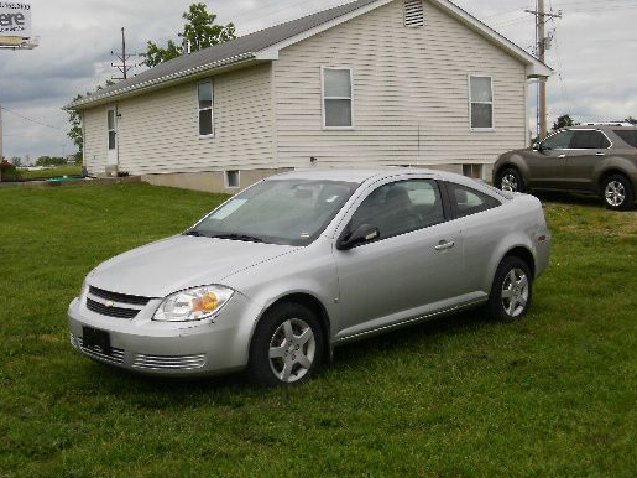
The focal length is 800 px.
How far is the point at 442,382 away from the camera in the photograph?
18.1 ft

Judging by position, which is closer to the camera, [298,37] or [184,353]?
[184,353]

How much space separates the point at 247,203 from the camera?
674 centimetres

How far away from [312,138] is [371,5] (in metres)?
3.52

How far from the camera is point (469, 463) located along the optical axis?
4.11 metres

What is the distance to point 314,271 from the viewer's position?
5.56 m

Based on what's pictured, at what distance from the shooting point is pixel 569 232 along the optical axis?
13.2m

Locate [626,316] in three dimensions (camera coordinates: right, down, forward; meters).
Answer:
(2.83, 0.71, 7.40)

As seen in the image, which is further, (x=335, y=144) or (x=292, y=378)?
(x=335, y=144)

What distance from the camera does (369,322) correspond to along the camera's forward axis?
597 cm

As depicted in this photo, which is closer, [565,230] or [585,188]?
[565,230]

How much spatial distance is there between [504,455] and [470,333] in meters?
2.69

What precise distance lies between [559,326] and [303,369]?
2760 millimetres

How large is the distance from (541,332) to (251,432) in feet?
10.7

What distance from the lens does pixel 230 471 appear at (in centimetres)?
404

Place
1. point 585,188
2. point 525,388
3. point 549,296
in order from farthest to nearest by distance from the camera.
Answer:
point 585,188
point 549,296
point 525,388

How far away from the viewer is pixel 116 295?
17.4 ft

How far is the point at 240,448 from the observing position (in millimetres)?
4335

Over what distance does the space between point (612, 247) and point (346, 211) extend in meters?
6.84

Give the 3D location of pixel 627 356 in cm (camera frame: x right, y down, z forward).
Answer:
(234, 88, 611)

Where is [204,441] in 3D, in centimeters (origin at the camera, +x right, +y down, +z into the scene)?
(-63, 113, 444)

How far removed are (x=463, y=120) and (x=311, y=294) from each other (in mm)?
16549

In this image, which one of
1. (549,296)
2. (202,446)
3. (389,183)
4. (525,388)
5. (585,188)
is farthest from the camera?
(585,188)
